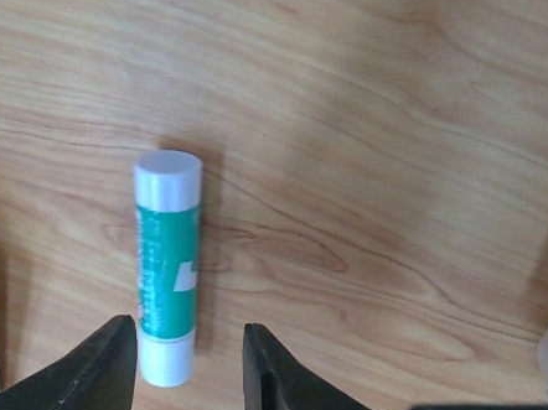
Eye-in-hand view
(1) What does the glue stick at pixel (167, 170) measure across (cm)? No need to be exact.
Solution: 2 cm
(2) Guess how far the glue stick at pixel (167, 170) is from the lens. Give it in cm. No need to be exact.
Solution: 15 cm
